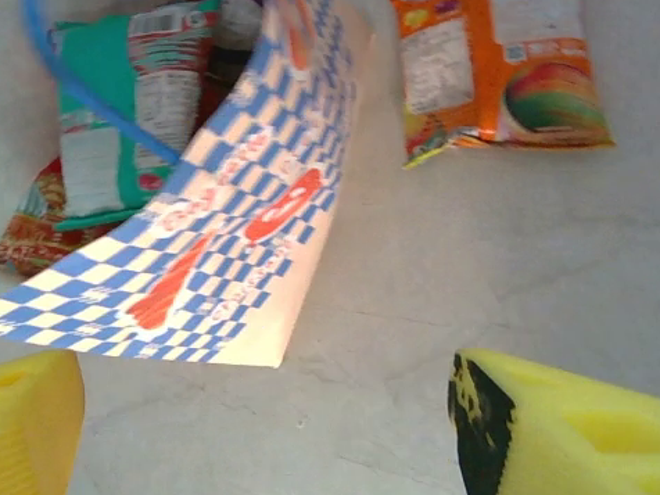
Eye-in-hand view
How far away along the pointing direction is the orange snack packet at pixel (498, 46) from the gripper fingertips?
28.8 cm
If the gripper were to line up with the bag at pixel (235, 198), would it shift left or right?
Left
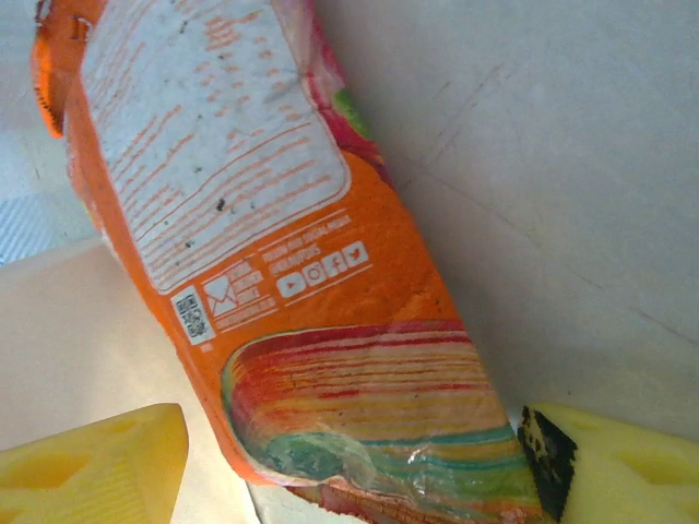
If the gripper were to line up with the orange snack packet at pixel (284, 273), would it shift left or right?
Left
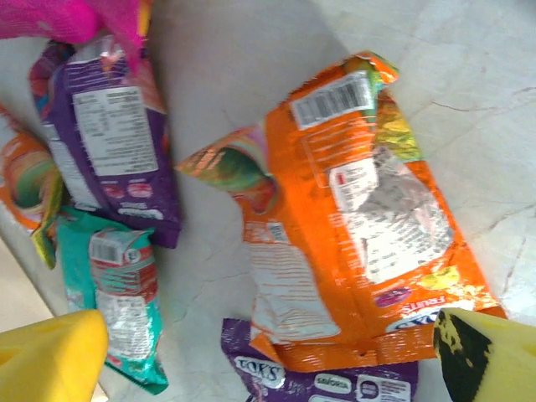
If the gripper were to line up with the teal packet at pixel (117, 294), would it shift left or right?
Left
